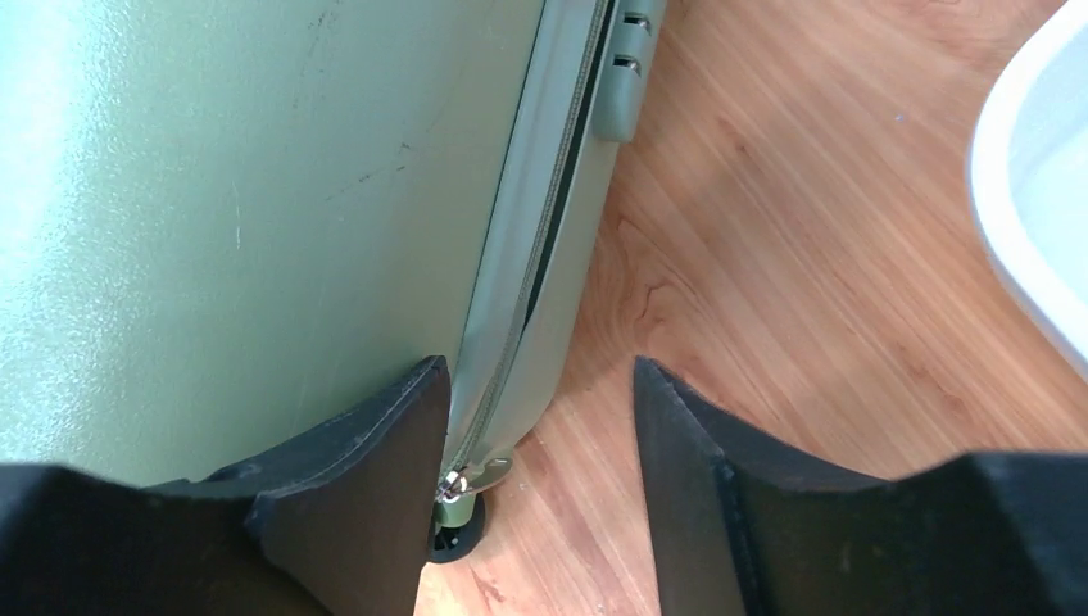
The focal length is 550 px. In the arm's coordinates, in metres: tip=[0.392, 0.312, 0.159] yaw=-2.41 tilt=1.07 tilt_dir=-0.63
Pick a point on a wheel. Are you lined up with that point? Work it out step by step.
Wheel: pixel (457, 535)
Going straight down, the gripper lands at: (630, 381)
Offset right in the picture ≈ -0.095 m
Offset up in the picture ≈ -0.082 m
Picture right, in the arm's axes = (cos(yaw), sin(yaw)) = (cos(-2.41), sin(-2.41)) = (-0.744, -0.668)
Picture up, in the arm's axes = (-sin(yaw), cos(yaw)) = (0.668, -0.744)
Move = offset right × picture right + offset up × picture up = -0.095 × (-0.744, -0.668) + (-0.082) × (0.668, -0.744) = (0.016, 0.124) m
Goal = tip + move = (0.392, 0.312) + (0.016, 0.124) = (0.408, 0.436) m
Length of the move = √(0.016² + 0.124²) = 0.125 m
Lined up (within 0.02 m)? 0.125 ≥ 0.02, so no
